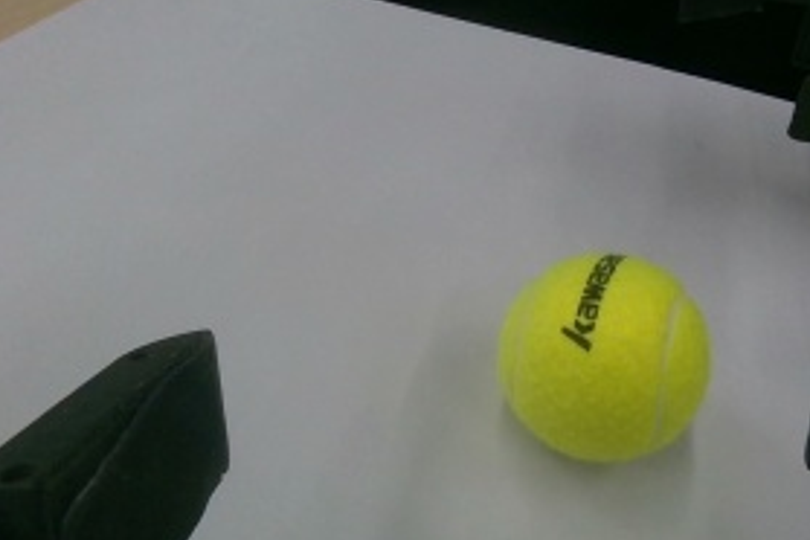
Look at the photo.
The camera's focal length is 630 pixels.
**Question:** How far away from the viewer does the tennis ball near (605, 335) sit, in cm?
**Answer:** 17.5 cm.

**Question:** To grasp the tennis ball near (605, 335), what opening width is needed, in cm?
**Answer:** 6.2 cm.

